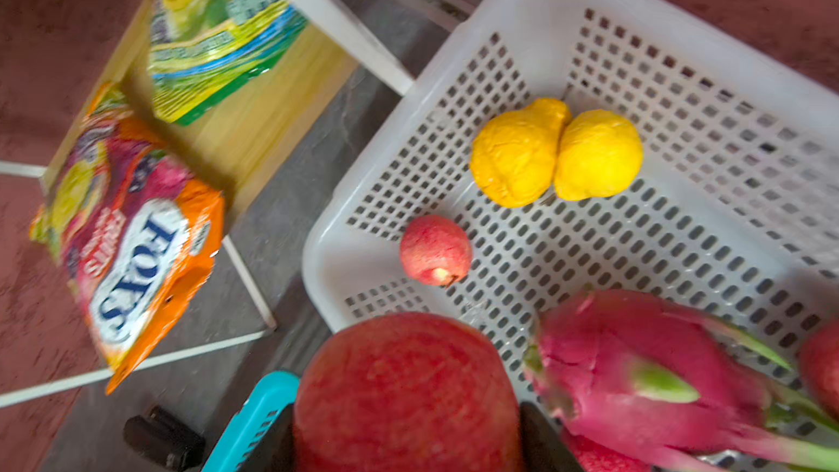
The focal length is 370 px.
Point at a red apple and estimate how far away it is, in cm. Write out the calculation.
Pixel: (433, 247)
Edges: (401, 239), (471, 263)
Apparent size = sqrt((471 - 401)^2 + (263 - 239)^2) = 74 px
Actual size: about 5.7 cm
Distance = focal length * actual size / apparent size = 370 * 5.7 / 74 = 28.5 cm
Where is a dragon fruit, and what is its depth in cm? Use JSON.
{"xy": [643, 387], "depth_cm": 18.4}
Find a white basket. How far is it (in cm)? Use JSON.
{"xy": [766, 222], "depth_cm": 22.1}
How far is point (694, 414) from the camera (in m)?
0.184
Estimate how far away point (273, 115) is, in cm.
22.2
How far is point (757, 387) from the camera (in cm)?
19.8
